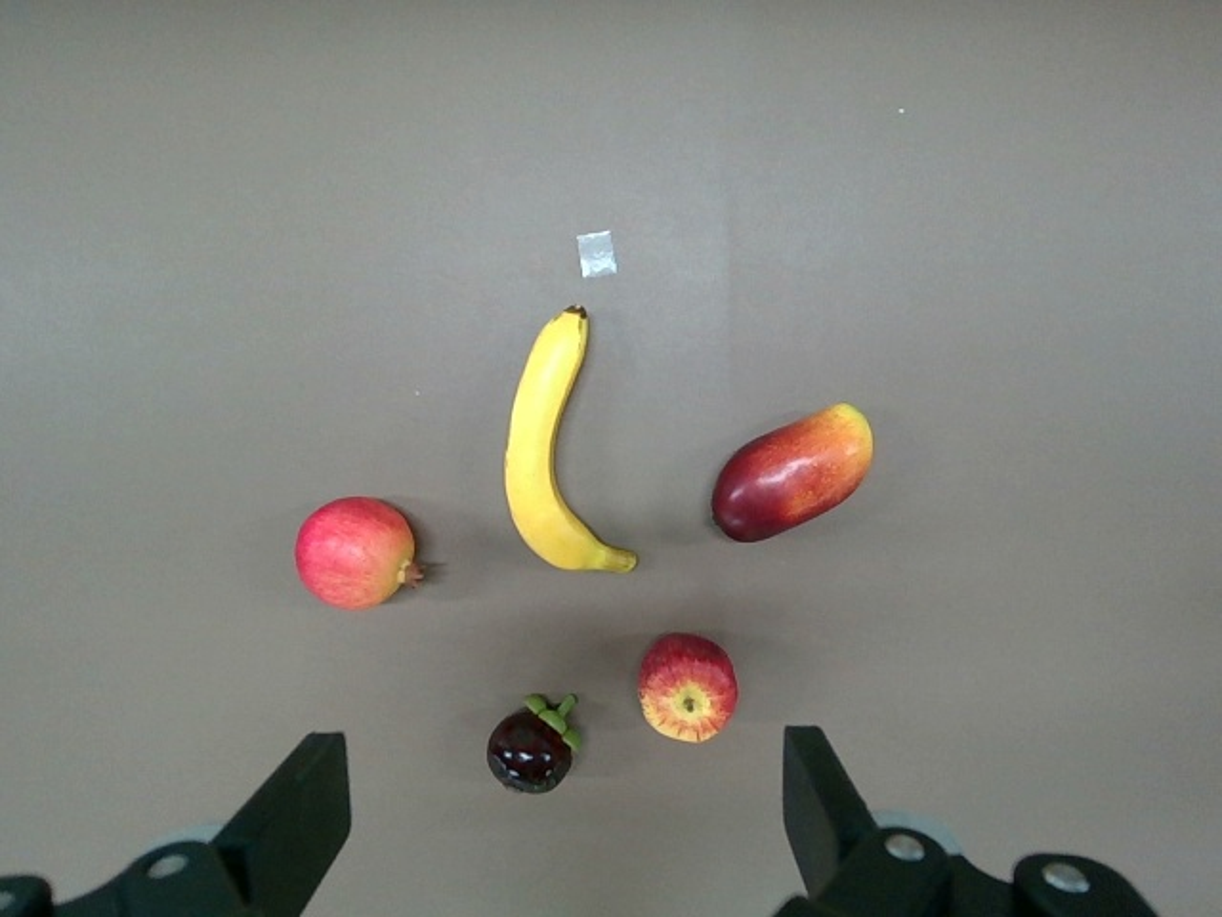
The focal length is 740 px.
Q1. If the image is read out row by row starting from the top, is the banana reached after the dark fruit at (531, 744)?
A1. no

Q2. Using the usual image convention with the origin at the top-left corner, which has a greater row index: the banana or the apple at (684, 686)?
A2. the apple

